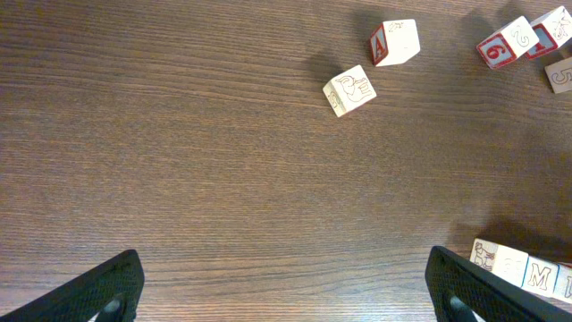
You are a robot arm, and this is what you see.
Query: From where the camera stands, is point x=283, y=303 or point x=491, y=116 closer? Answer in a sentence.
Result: Comparing how far point x=283, y=303 and point x=491, y=116 are from the camera, the nearer is point x=283, y=303.
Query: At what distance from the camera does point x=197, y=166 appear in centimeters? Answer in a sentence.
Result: Along the camera's viewing axis, point x=197, y=166 is 25.3 centimetres out.
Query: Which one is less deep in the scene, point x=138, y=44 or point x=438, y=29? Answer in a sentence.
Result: Between point x=138, y=44 and point x=438, y=29, the one closer to the camera is point x=138, y=44.
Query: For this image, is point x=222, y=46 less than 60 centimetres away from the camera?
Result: Yes
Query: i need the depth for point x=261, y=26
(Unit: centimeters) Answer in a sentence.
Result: In this image, the depth of point x=261, y=26 is roughly 26.8 centimetres.
